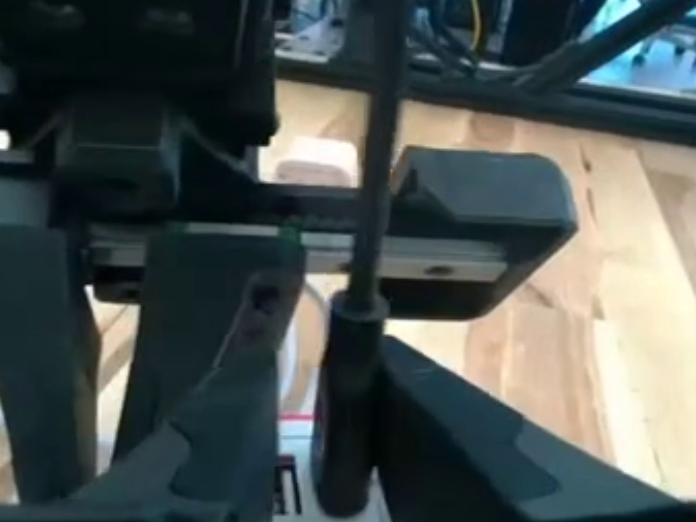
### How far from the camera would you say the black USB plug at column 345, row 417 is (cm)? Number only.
9.9

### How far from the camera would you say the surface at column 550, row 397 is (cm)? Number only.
26.1

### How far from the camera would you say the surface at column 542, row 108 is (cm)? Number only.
55.6

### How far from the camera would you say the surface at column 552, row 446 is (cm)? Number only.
7.1

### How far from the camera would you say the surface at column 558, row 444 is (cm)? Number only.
7.2

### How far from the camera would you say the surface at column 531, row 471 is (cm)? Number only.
6.5

